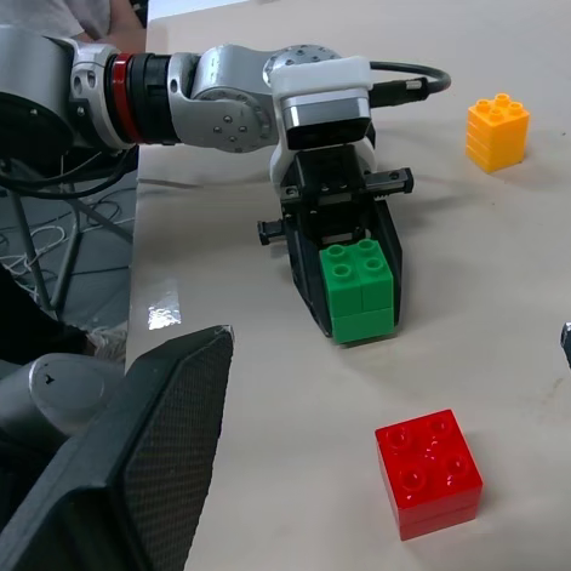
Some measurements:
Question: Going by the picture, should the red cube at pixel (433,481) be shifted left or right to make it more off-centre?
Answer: Right

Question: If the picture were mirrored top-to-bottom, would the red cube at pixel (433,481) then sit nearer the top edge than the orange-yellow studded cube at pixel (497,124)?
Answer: Yes

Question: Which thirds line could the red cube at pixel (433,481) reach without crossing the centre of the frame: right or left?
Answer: Right

